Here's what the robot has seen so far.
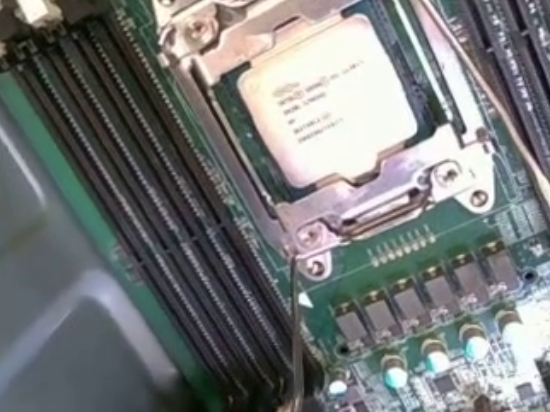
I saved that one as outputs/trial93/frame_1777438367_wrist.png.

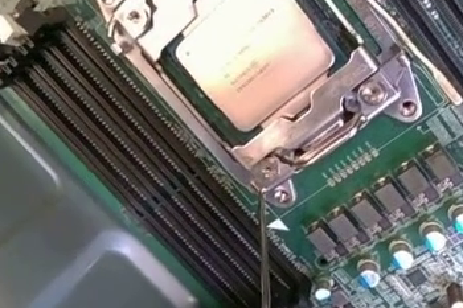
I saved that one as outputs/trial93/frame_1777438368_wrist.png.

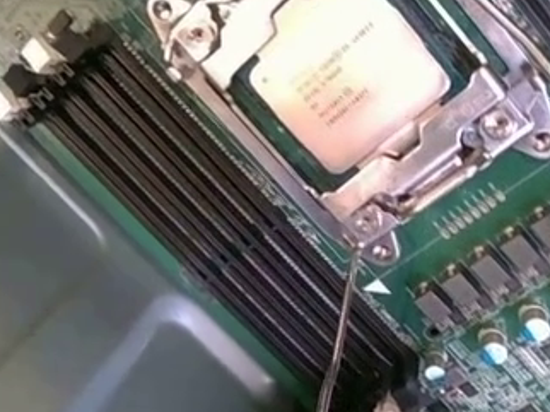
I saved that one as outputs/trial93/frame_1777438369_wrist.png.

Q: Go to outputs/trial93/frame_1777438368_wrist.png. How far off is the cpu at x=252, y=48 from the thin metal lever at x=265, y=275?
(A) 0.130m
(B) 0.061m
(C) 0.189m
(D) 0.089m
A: D
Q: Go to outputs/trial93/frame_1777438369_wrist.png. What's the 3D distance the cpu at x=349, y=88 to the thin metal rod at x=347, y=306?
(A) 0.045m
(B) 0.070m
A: B
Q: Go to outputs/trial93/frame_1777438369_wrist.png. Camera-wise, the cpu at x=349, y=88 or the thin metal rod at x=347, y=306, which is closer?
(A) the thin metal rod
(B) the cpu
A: B
